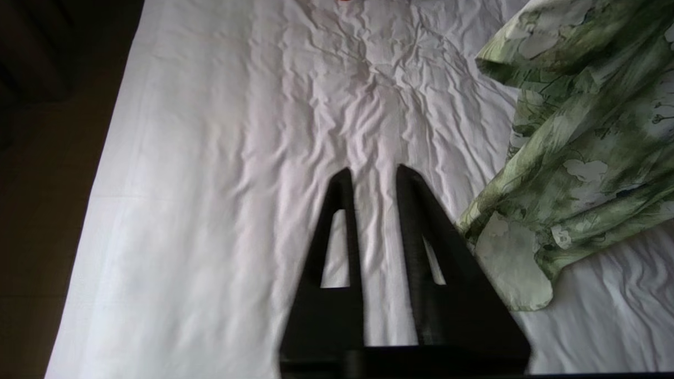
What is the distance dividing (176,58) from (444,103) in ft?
1.834

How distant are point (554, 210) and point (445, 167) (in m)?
0.231

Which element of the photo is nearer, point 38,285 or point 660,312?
point 660,312

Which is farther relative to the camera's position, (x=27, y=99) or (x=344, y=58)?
(x=27, y=99)

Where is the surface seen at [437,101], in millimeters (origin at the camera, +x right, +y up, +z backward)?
(219, 193, -779)

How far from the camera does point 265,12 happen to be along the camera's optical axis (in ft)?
2.567

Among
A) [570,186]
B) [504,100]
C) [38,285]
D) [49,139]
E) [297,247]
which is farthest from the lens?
[49,139]

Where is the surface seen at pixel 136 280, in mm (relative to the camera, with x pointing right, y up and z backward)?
(-301, -136, -531)

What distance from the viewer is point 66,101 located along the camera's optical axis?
125.4cm

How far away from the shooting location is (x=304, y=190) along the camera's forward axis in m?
0.643

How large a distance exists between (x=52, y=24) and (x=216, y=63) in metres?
0.970

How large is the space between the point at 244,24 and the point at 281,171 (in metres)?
0.349

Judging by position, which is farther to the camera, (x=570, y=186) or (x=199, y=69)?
(x=199, y=69)

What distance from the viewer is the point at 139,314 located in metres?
0.514

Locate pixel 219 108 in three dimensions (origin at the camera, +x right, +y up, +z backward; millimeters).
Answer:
(-222, 151, -672)

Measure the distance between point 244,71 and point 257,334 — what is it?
0.494m

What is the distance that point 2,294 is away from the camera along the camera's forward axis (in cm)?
100.7

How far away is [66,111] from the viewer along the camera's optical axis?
4.075 feet

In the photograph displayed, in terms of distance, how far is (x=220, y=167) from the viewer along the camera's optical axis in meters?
0.627

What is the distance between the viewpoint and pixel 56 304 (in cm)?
102.4

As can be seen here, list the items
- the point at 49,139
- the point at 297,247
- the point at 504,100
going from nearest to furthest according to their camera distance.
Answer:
the point at 297,247
the point at 504,100
the point at 49,139

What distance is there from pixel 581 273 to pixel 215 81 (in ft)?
2.622

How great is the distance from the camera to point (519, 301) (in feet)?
2.064
